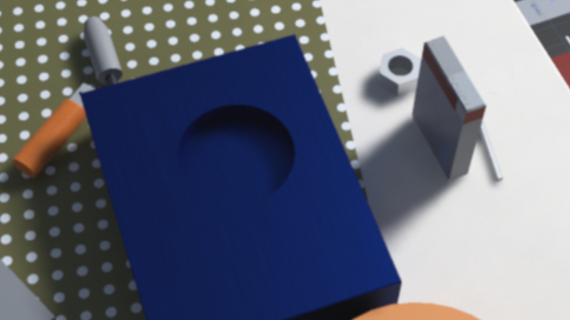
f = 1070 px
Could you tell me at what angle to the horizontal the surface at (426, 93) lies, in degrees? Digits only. 90
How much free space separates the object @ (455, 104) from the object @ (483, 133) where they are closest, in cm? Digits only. 1.2
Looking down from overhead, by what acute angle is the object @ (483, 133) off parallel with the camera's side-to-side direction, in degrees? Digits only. 79
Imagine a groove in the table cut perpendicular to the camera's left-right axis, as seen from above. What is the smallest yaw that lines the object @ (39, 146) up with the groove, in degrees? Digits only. 33
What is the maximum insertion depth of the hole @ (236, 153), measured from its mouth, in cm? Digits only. 1.0
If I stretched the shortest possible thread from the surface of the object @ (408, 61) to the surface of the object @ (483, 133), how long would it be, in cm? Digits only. 3.4
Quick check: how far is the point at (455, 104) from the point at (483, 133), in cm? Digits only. 5.8
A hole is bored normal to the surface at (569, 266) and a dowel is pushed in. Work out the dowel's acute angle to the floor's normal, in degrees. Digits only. 0
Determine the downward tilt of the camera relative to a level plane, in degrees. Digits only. 59
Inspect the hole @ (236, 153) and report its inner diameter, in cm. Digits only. 5.2
